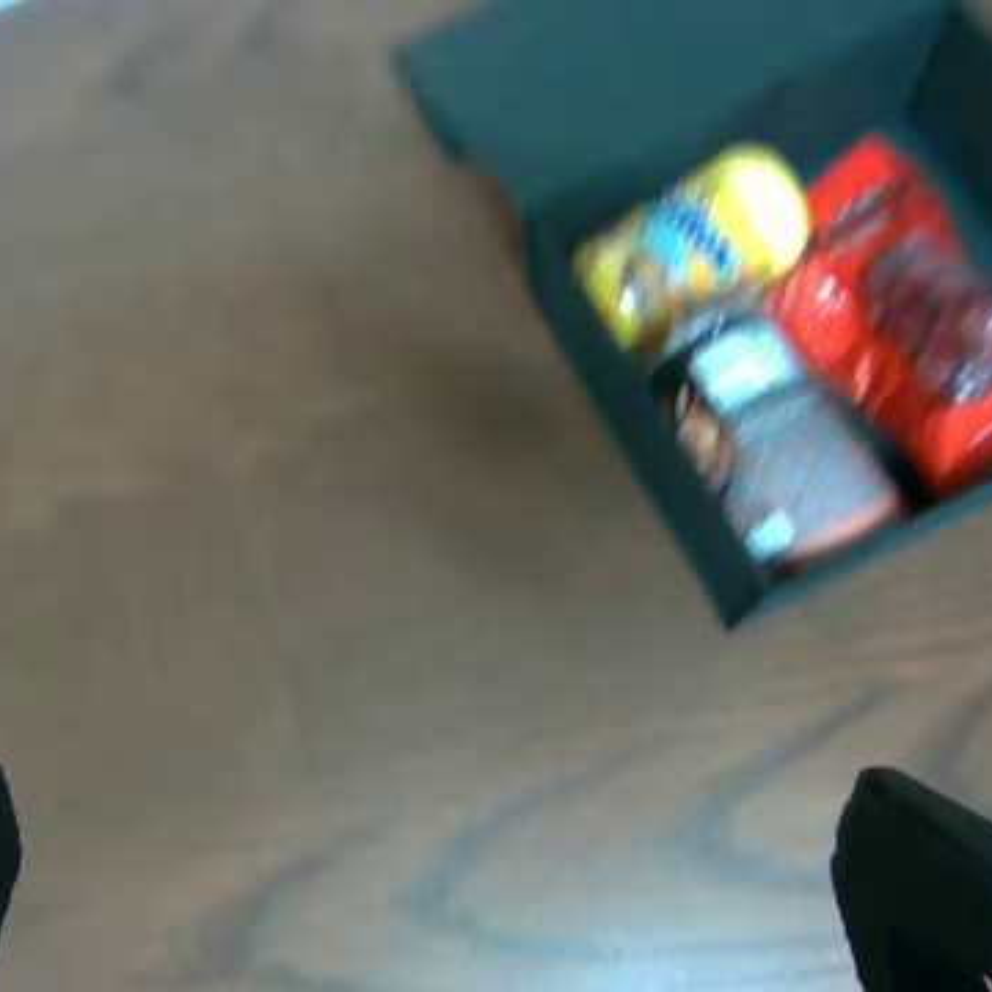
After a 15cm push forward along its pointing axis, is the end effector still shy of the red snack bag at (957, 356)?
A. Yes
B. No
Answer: A. Yes
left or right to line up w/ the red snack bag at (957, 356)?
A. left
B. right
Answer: B. right
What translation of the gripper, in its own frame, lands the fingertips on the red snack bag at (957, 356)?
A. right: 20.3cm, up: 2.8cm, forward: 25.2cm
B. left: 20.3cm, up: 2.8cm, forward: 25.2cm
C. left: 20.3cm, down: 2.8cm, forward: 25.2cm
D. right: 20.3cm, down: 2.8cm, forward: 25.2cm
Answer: D. right: 20.3cm, down: 2.8cm, forward: 25.2cm
